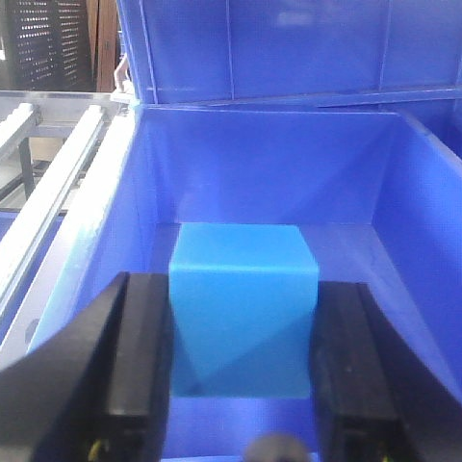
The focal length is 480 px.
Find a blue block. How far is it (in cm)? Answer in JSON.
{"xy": [244, 279], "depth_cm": 10.9}
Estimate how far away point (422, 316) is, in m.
0.526
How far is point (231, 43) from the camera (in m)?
0.578
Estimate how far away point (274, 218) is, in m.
0.665
